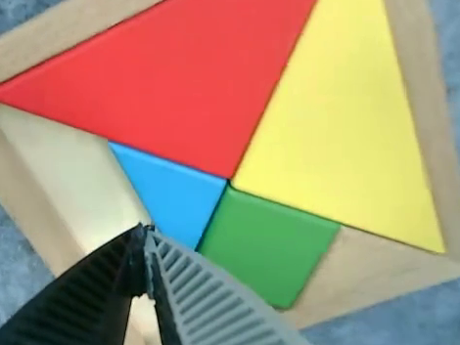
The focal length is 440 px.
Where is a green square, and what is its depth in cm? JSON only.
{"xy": [268, 244], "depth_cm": 13.0}
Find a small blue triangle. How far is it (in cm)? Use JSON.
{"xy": [170, 195], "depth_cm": 12.4}
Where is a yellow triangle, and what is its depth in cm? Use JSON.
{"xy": [346, 154], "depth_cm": 11.6}
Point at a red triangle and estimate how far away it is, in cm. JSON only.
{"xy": [190, 86], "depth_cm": 11.0}
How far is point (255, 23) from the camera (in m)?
0.103
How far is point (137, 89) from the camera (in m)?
0.111
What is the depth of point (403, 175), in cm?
11.9
